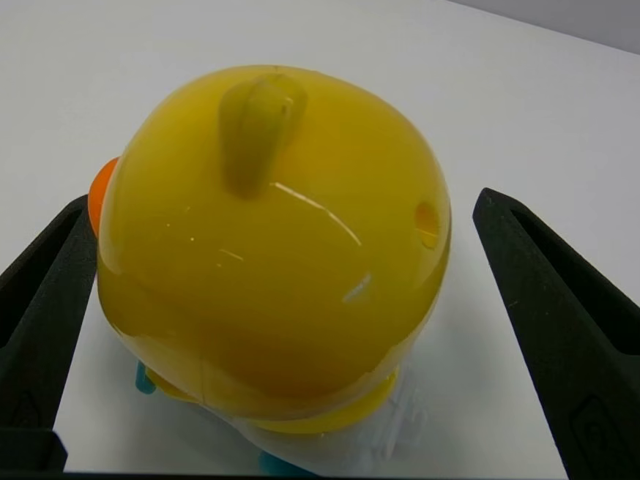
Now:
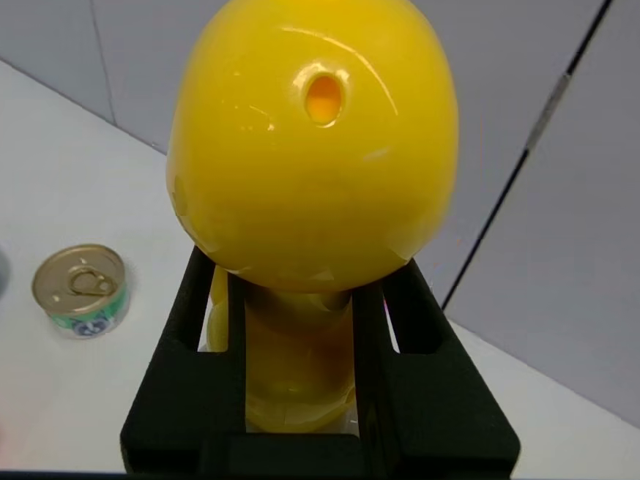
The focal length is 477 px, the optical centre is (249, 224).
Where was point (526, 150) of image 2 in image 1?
out of view
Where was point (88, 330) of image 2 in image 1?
out of view
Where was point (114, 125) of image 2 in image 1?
out of view
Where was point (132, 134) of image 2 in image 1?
out of view
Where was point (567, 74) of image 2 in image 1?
out of view
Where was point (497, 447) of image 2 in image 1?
on the gripper
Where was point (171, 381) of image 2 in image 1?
on the gripper
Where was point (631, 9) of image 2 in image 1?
out of view
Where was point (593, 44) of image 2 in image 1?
out of view
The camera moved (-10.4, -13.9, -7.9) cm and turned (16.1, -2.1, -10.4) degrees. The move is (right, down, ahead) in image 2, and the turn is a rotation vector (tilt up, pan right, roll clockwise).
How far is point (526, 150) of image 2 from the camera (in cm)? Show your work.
Match in image 1: out of view, so can't triangulate
Estimated depth ~ 27.4 cm
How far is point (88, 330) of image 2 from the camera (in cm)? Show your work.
Match in image 1: out of view, so can't triangulate
Estimated depth ~ 35.0 cm
